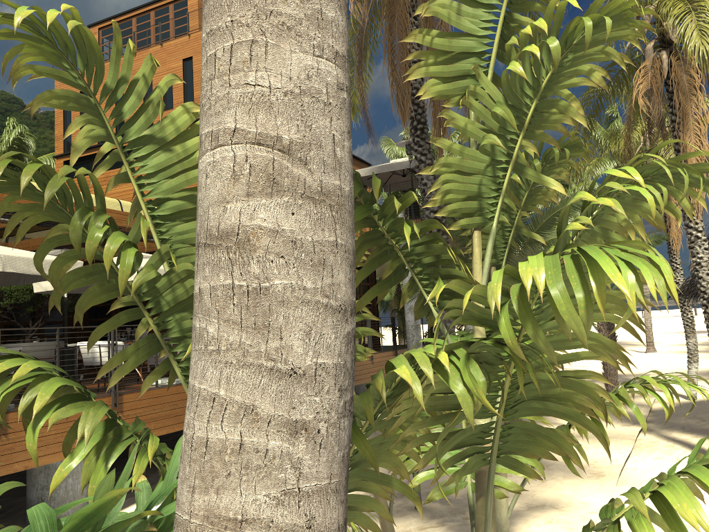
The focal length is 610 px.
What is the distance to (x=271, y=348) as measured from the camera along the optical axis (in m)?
1.34

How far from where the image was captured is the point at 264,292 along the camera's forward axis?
1352 millimetres

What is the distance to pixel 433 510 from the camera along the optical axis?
8358mm

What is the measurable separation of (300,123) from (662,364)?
32.9m

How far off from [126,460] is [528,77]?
12.2 m

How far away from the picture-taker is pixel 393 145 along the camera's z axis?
127 ft

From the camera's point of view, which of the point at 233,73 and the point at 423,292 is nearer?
the point at 233,73

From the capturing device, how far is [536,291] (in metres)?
2.32

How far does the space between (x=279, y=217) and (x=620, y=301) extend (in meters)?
1.58

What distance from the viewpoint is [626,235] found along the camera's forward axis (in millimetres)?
3707

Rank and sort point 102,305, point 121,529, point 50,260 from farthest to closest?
point 102,305 → point 50,260 → point 121,529

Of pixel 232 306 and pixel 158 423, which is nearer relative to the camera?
pixel 232 306

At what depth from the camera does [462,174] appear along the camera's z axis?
10.7 feet

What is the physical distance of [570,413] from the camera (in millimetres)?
2768

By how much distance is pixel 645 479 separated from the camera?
32.2 ft

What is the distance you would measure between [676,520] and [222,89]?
2363 millimetres

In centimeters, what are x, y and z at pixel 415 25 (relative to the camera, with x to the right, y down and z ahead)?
(118, -447, 1200)

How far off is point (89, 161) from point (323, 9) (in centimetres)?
2082

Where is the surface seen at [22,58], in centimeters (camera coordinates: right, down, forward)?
(-148, -87, 273)

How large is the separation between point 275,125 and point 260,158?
86 mm

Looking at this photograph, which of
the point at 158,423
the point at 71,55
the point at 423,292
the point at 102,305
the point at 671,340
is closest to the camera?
the point at 71,55

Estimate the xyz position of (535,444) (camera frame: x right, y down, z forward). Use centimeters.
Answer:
(85, 90, 289)

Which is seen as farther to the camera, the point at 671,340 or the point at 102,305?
the point at 671,340
